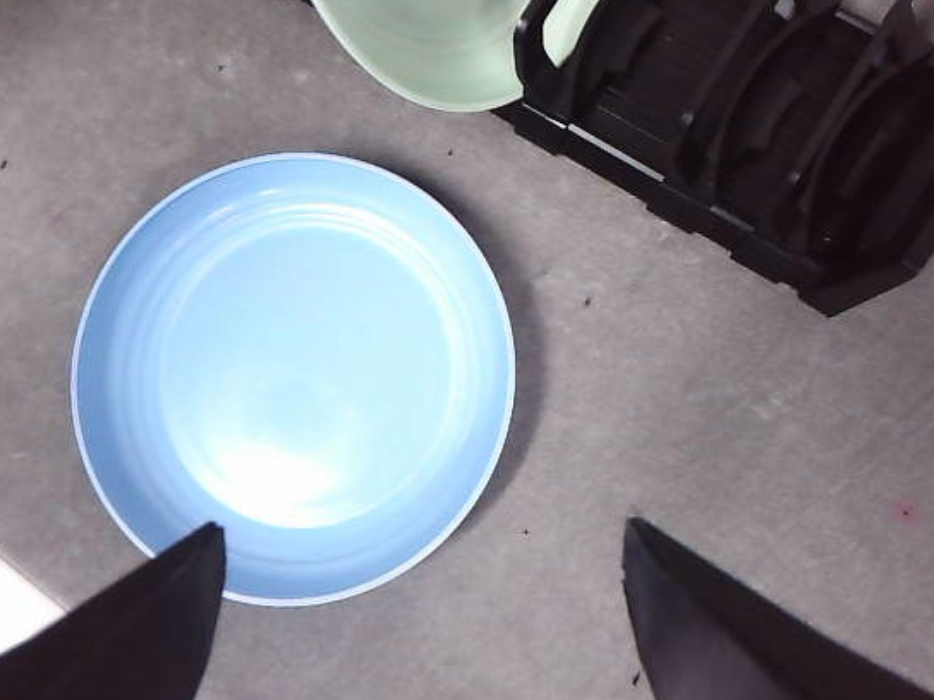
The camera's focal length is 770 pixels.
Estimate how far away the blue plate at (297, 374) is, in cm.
34.6
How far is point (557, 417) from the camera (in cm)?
34.9
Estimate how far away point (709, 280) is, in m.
0.348
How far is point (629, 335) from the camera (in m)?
0.350
